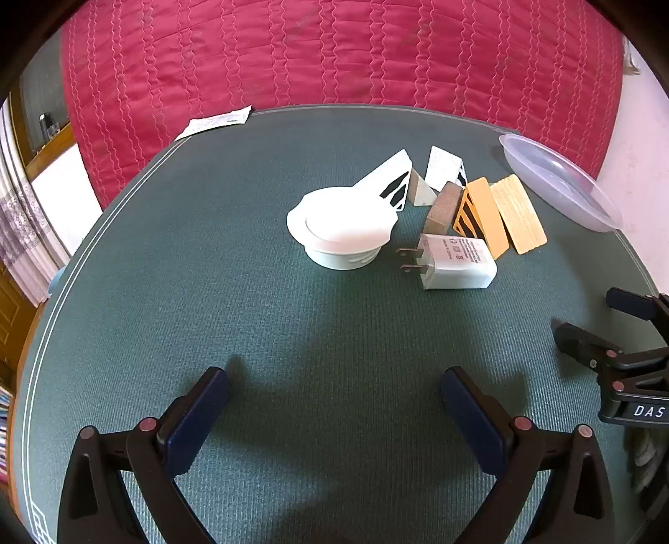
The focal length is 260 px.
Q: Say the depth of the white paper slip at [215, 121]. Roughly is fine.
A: around 0.38 m
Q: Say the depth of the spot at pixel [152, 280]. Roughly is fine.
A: around 0.15 m
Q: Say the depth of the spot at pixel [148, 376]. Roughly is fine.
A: around 0.11 m
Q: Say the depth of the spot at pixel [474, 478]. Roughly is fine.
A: around 0.08 m
